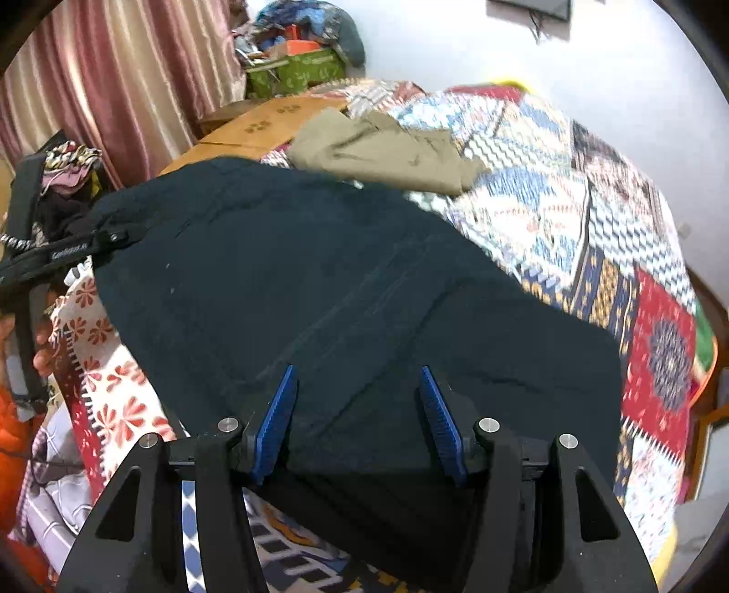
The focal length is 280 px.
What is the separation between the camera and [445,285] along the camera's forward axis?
0.177 metres

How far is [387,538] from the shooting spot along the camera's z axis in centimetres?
8.1

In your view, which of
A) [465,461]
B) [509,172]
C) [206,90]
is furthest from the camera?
[206,90]

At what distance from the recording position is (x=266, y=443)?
7.2cm

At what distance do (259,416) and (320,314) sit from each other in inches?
3.65

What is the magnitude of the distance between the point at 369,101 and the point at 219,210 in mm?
842

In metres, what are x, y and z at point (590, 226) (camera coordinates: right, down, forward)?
(0.281, -0.092, 0.242)

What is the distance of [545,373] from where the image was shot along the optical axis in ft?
0.438

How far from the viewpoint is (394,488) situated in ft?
0.322

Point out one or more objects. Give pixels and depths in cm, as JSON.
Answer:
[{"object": "patchwork bedspread", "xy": [592, 228], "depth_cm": 24.1}]

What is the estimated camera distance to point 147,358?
136 millimetres

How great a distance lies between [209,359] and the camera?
146 millimetres

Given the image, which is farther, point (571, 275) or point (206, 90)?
point (206, 90)

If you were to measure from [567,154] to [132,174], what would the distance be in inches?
69.07

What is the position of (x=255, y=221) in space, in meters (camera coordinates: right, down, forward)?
(-0.085, -0.070, 0.223)

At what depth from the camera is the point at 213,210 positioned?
232mm

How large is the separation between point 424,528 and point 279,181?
0.290 meters

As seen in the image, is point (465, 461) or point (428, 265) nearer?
point (465, 461)
